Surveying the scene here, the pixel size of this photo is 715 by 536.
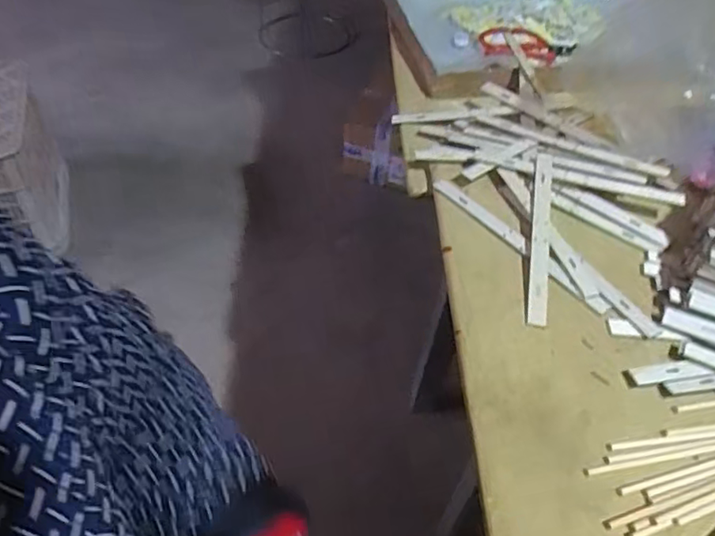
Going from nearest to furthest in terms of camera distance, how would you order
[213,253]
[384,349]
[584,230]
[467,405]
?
[467,405] < [584,230] < [384,349] < [213,253]

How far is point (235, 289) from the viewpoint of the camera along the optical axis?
1397 millimetres

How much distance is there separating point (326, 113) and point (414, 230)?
0.64 m

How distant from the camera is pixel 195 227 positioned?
1.50 meters

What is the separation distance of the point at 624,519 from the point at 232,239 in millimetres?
1217

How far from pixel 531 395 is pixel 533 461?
5.1cm

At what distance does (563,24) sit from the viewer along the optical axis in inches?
31.19

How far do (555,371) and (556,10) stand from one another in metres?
0.60

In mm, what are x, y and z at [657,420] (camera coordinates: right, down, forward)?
(215, 110, 415)

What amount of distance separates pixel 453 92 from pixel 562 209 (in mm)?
220

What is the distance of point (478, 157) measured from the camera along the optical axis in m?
0.58

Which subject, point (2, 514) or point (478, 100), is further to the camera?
point (478, 100)

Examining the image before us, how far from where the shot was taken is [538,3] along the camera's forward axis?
84.0 centimetres

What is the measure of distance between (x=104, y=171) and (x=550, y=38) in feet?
4.18

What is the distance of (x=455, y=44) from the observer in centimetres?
77.4

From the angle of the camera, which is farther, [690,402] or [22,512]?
[690,402]

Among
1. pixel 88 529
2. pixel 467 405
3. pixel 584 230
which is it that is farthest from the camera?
pixel 584 230

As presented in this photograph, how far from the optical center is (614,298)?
48.5 cm

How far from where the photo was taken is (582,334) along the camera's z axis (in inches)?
18.12

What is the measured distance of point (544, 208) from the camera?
539 millimetres

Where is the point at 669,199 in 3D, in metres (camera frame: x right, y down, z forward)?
(0.294, -0.064, 0.545)

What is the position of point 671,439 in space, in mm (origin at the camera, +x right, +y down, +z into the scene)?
(219, 120, 405)

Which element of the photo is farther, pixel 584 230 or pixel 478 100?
pixel 478 100
